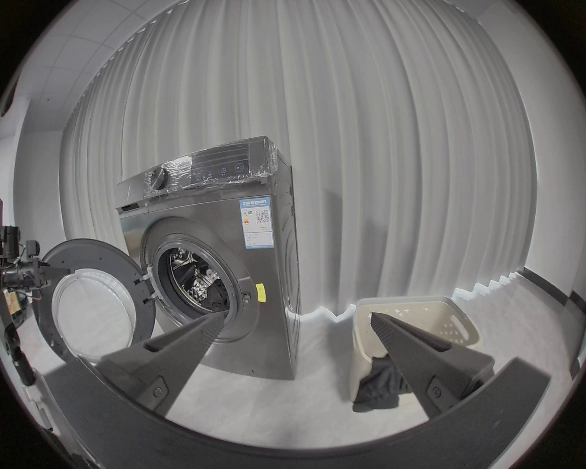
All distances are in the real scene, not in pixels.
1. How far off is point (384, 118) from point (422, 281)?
Approximately 913 mm.
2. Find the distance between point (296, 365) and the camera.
About 574 mm.
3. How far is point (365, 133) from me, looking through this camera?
Looks like 633 mm.
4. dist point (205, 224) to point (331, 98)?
roughly 750 mm
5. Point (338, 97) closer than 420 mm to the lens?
No
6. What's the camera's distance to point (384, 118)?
Close to 565 mm.
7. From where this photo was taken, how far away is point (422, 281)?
I'd say 759 mm.
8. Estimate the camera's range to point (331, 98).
About 577 mm.
